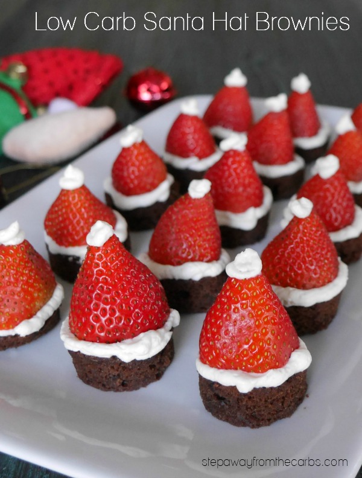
1. Straight-line distance, the whipped cream at pixel [127, 345] to point [35, 168] in centimetres? Tell me briefly.
I get 22.5cm.
2. Can you tell how far the strawberry at pixel [247, 321] is from the camera in centimetres? Tell me briefly.
Looks like 31.1cm.
3. From the camera's point of view, is the low carb santa hat brownie at pixel [250, 351] or point [75, 212] farther away? Tell me briefly.
Point [75, 212], by depth.
4. Is the separation between the whipped cream at pixel [127, 345] and the camera under 80cm? (Y/N)
Y
5. How far would I have to move to get from the low carb santa hat brownie at pixel [250, 351] to the strawberry at pixel [247, 321] in a straight line in centimetres? Tell me briefly.
Best guess: 1.1cm.
6. Would the chocolate brownie base at pixel [253, 402] be farther from the viewpoint than the red christmas ornament at pixel [149, 89]? (Y/N)
N
7. Is it point [161, 317] or point [61, 242] that's farther from the camera? Tell me briefly.
I'd go with point [61, 242].
